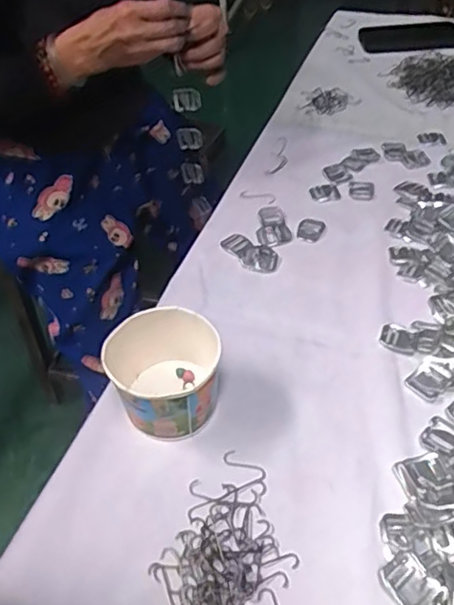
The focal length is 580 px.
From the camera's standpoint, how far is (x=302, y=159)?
76.6 cm

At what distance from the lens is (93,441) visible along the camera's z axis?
483 mm

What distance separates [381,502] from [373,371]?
126mm

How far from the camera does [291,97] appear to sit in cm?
88.4

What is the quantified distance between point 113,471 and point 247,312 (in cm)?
20.5

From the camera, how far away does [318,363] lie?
542 millimetres

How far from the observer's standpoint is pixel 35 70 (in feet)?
2.124

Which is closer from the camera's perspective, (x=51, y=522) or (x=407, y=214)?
(x=51, y=522)

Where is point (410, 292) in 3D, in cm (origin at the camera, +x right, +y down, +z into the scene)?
(18.8, -1.1, 59.4)

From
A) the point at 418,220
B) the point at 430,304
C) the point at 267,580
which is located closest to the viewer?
the point at 267,580

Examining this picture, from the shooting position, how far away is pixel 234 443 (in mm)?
487

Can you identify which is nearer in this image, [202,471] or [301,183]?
[202,471]

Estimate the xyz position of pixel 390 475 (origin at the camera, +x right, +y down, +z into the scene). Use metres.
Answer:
(0.128, 0.134, 0.455)

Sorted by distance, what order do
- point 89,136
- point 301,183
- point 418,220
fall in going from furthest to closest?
1. point 89,136
2. point 301,183
3. point 418,220

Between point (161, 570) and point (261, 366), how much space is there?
195 millimetres

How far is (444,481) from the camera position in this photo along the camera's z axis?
0.447 metres

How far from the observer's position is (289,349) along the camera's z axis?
55.2 centimetres

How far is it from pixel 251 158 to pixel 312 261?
21.1cm

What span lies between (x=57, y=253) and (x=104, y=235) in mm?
80

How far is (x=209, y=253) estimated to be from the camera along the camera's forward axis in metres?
0.653

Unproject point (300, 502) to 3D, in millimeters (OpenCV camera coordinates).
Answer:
(56, 152, 448)

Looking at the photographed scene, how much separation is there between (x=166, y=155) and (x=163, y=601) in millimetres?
683

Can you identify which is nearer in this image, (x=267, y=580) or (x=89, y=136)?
(x=267, y=580)
